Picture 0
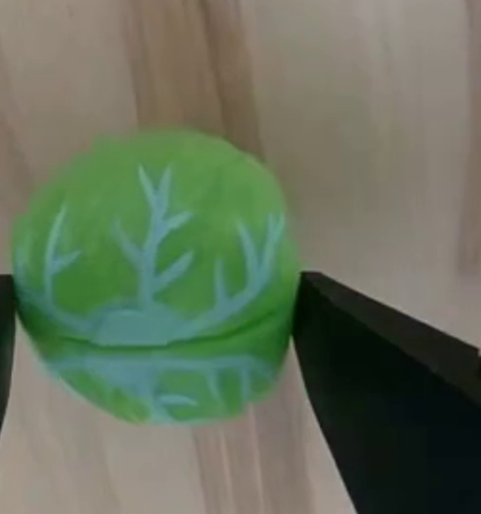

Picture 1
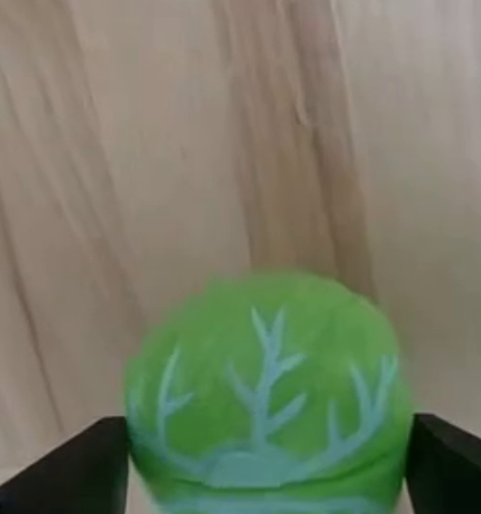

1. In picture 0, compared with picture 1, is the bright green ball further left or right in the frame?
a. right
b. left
b
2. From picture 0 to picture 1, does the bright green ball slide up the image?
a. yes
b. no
b
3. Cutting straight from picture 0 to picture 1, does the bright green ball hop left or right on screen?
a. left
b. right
b
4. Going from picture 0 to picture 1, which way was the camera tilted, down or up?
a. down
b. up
b
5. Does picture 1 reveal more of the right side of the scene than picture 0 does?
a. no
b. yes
a
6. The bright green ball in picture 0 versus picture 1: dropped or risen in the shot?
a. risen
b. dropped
a
